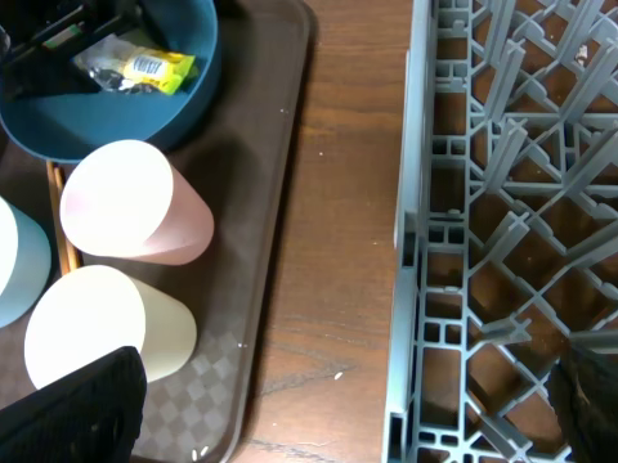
**Question:** which object is farther from the fingertips, the brown serving tray at column 232, row 158 or the bowl at column 59, row 126? select one please.
(1) the bowl (2) the brown serving tray
**Answer:** 1

**Question:** Would you say the grey rack at column 578, row 225 sits to the right of the claw?
(1) No (2) Yes
**Answer:** 2

**Question:** Would the gripper fingertips undershoot the grey rack at column 578, row 225 given a forward move of 5 inches?
(1) Yes (2) No
**Answer:** 1

**Question:** Considering only the image's vertical axis, to reach the bowl at column 59, row 126, which way does the grey rack at column 578, row 225 need to move?
(1) down (2) up
**Answer:** 2

